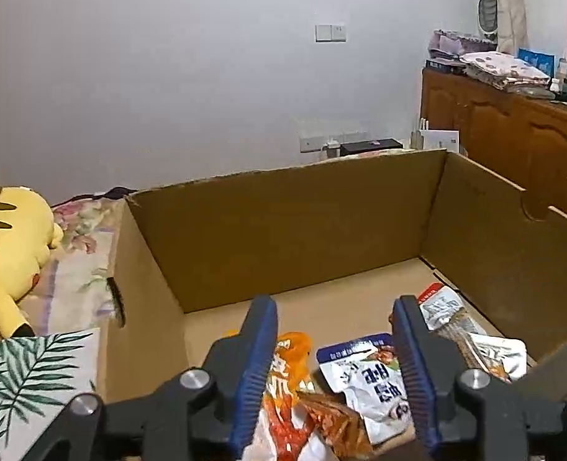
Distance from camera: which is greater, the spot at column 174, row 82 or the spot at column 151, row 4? The spot at column 174, row 82
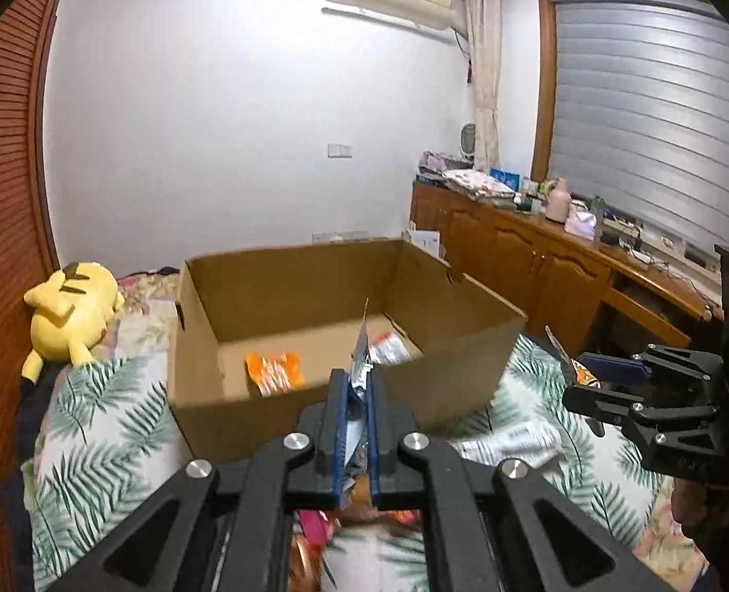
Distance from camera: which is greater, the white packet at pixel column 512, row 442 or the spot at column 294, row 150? The spot at column 294, row 150
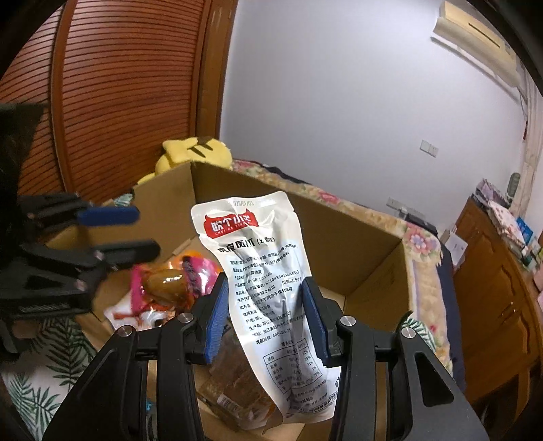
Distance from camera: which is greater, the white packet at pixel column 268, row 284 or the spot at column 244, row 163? The spot at column 244, row 163
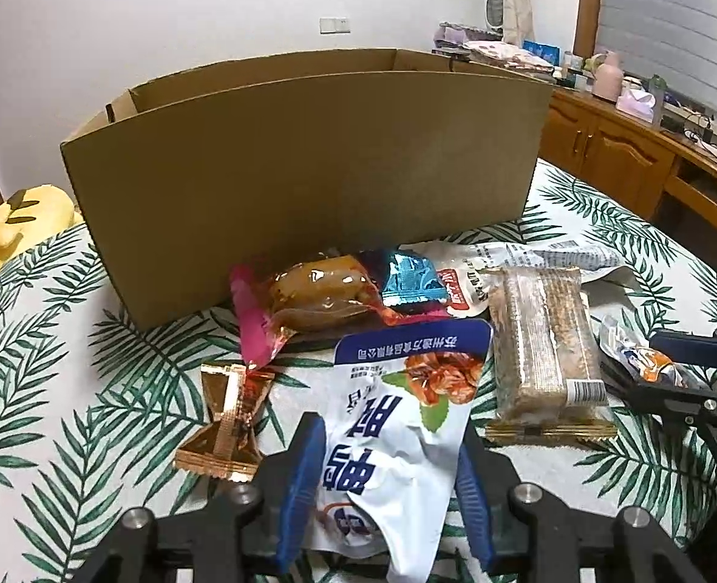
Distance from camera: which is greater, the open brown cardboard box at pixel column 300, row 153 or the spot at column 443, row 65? The spot at column 443, row 65
